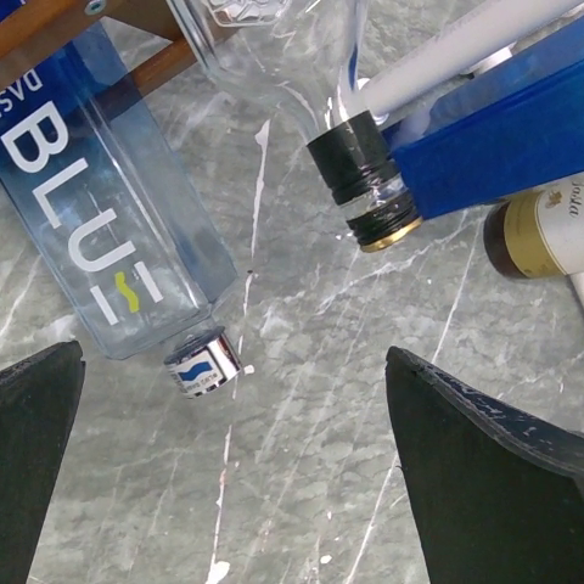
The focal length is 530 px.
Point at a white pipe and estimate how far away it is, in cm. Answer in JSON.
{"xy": [458, 57], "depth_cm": 28.5}
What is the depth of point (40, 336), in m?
0.29
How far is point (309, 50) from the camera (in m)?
0.20
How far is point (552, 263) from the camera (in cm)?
41.7
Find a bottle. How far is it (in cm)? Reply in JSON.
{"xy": [85, 164], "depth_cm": 21.3}
